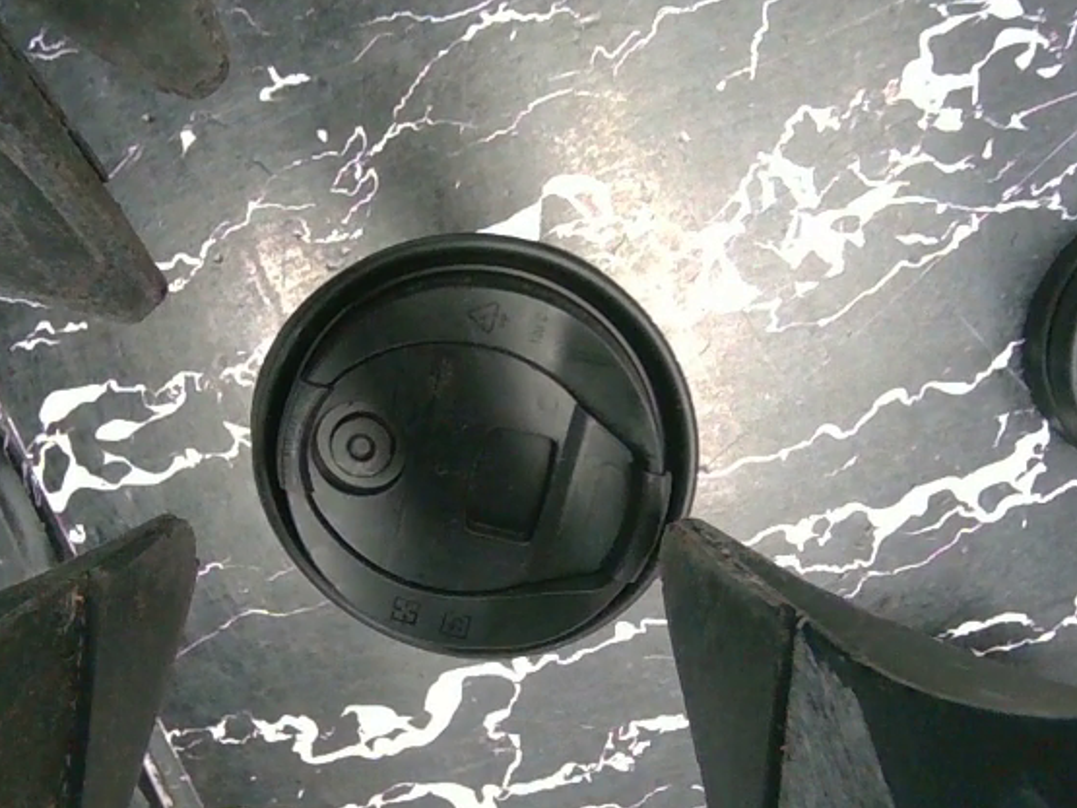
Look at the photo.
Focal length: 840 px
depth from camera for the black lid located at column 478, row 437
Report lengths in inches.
Roughly 6.2 in.

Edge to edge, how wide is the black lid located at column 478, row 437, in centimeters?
Looks like 8.6 cm.

